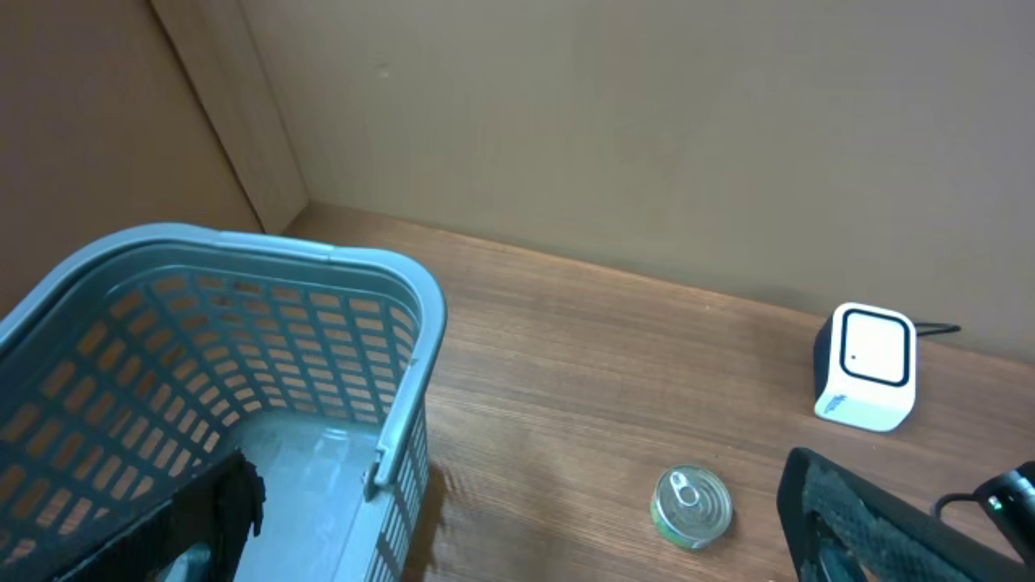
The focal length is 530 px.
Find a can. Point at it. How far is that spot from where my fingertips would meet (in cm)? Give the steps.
Where the fingertips would meet: pixel (512, 477), depth ≈ 9.5 cm
Can: pixel (691, 506), depth ≈ 52.0 cm
Forward = object depth - fingertip depth = 52.0 - 9.5 = 42.5 cm
Right of the fingertips ≈ 17.4 cm
Down from the fingertips ≈ 18.1 cm
Total distance = √(forward² + right² + down²) = √(42.5² + 17.4² + 18.1²) = 49.4 cm
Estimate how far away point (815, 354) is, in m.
0.649
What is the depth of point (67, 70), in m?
0.488
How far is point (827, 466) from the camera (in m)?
0.082
